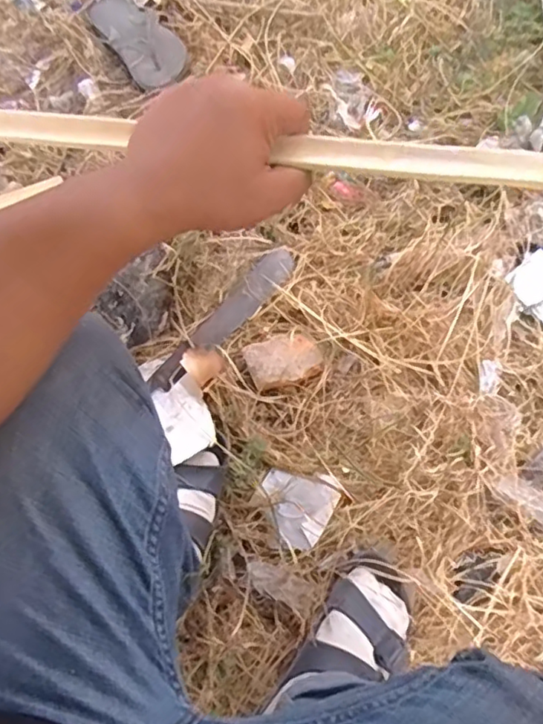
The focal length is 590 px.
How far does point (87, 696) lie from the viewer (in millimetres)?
359

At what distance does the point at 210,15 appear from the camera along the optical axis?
105.9 cm

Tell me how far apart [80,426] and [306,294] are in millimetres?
522

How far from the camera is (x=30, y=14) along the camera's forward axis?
1.076 m

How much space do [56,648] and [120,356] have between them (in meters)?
0.189

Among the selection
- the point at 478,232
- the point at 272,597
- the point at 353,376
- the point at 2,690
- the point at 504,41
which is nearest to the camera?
the point at 2,690

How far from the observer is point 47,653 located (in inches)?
14.10

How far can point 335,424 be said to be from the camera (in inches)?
30.24

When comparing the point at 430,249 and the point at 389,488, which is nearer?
the point at 389,488

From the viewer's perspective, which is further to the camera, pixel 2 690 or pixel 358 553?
pixel 358 553

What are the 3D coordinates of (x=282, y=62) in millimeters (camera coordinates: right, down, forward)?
(20, -528, 1031)

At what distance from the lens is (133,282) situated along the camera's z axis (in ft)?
2.585

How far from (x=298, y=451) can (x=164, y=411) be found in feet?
0.618

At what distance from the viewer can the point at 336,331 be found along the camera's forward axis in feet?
2.600

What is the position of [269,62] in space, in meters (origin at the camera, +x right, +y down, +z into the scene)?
(-0.004, -0.526, 1.028)

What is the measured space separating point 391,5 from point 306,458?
0.828m

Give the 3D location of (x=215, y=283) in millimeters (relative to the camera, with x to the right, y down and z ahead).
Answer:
(-81, -113, 844)

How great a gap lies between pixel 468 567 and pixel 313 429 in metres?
0.248

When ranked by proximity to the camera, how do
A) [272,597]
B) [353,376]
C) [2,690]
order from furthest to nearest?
[353,376]
[272,597]
[2,690]

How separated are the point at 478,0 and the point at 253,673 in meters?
1.127

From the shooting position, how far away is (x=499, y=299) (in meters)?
0.824

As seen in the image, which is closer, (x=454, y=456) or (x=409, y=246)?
(x=454, y=456)

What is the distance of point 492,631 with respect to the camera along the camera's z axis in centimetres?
67.3
